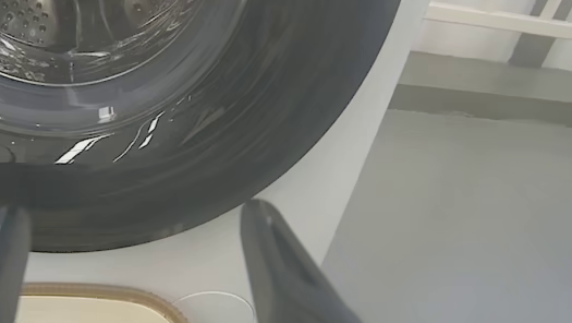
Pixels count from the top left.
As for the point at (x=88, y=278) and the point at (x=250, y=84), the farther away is the point at (x=88, y=278).
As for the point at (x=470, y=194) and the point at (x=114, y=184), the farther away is the point at (x=470, y=194).
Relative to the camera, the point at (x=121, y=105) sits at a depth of 42 cm.
